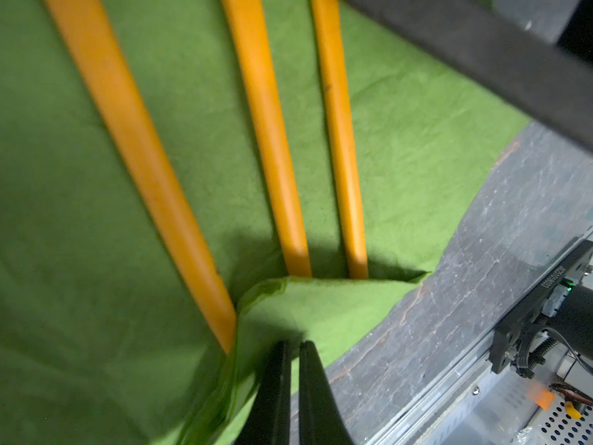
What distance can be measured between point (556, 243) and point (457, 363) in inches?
6.26

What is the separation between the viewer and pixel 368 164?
0.284 feet

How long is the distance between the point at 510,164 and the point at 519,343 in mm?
220

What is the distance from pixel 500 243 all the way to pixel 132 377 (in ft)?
0.739

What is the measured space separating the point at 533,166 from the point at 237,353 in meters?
0.212

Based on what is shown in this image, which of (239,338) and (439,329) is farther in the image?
(439,329)

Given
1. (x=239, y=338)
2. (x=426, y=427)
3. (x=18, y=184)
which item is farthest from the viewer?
(x=426, y=427)

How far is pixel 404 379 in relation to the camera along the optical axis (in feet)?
0.577

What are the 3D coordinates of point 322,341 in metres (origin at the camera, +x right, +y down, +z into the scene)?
(0.010, 0.044, 0.101)

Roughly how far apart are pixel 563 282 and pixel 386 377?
0.258 metres

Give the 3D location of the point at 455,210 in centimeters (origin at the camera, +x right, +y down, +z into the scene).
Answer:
(7.9, -0.6, 12.5)

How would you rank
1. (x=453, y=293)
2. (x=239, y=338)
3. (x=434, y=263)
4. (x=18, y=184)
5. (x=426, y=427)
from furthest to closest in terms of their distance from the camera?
(x=426, y=427), (x=453, y=293), (x=434, y=263), (x=239, y=338), (x=18, y=184)

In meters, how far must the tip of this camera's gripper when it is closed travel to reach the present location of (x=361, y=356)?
0.060

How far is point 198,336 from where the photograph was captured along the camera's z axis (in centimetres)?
7.8

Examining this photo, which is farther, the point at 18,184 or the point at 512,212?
the point at 512,212

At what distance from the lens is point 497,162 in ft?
0.465

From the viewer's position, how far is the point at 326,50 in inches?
2.56

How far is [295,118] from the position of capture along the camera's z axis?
0.070m

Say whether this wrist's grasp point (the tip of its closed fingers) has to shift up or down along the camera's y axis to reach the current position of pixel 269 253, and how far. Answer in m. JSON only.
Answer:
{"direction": "up", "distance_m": 0.039}

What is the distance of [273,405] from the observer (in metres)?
0.066

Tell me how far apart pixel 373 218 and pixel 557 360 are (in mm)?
697

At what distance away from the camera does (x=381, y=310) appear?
113mm

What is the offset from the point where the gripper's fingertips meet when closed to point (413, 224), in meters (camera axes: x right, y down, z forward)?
(0.053, -0.047, 0.014)

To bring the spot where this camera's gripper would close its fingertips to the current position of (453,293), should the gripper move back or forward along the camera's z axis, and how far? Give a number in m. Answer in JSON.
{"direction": "forward", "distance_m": 0.075}

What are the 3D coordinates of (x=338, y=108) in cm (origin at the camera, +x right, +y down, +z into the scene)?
(1.2, -3.1, 7.2)

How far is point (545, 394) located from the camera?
0.541 m

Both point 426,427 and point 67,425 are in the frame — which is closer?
point 67,425
